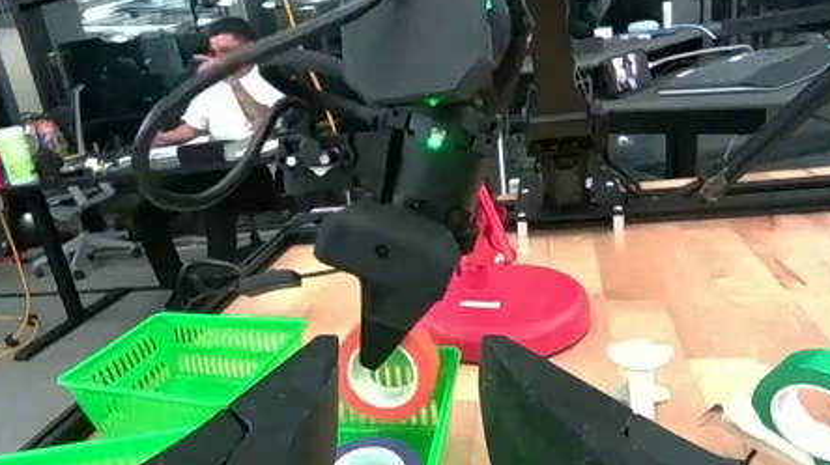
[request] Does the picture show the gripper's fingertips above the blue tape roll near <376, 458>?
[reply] yes
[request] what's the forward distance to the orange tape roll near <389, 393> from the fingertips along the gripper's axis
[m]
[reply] roughly 0.209 meters
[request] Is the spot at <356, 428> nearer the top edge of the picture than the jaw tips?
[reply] no
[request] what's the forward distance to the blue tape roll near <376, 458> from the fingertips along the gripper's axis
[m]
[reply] roughly 0.192 meters
